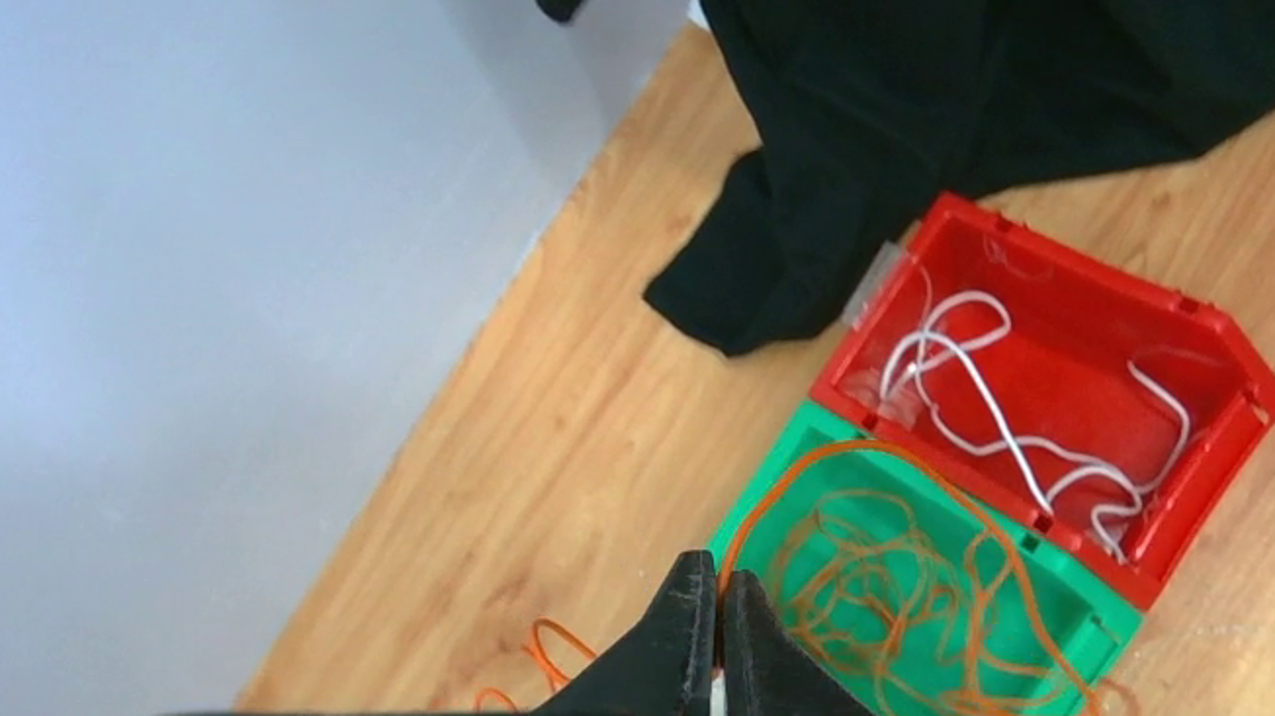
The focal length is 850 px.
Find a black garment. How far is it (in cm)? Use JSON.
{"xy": [920, 96], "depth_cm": 43.4}
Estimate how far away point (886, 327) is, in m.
0.42
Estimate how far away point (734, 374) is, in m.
0.51
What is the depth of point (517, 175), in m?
0.53
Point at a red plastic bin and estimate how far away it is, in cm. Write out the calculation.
Position in the image: (1098, 319)
Endpoints: (889, 273), (1225, 489)
Span in the image = √((1225 − 889)² + (489 − 273)²) = 399 px
Actual span ≈ 18.2 cm
Distance = focal length × actual span / span in the image = 850 × 18.2 / 399 = 38.8 cm
